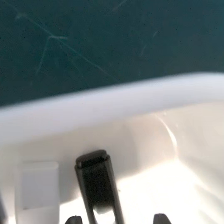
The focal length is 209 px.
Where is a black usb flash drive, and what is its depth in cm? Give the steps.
Location: (100, 198)
Opposite edges: (85, 211), (120, 203)
Size in the image = sqrt((120 - 85)^2 + (211 - 203)^2) = 36 px
Physical size: about 1.7 cm
Depth = focal length * physical size / size in the image = 209 * 1.7 / 36 = 9.9 cm
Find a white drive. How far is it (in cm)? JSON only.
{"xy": [39, 188], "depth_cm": 9.6}
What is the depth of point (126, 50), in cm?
10.0
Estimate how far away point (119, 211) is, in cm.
10.8
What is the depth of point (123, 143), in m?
0.106
